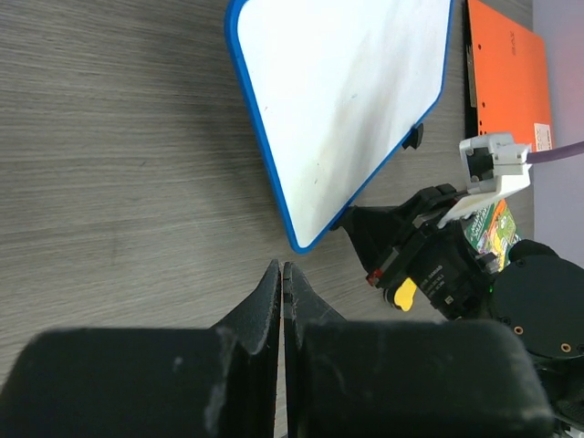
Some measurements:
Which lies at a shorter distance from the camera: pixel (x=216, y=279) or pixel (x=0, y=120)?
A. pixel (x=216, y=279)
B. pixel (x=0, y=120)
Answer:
B. pixel (x=0, y=120)
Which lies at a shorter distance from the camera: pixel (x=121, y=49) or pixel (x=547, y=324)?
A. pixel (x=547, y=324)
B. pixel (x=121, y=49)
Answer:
A. pixel (x=547, y=324)
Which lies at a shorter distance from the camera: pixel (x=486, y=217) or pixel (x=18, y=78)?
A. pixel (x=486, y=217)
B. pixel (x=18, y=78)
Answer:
B. pixel (x=18, y=78)
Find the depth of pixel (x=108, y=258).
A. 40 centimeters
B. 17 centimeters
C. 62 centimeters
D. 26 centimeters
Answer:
D. 26 centimeters
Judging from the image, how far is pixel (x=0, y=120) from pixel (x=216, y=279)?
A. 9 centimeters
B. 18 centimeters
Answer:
B. 18 centimeters
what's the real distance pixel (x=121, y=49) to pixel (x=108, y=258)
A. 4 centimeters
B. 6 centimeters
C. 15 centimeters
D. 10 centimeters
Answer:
C. 15 centimeters
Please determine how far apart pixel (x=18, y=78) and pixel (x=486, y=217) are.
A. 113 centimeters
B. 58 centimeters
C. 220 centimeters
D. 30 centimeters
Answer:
B. 58 centimeters
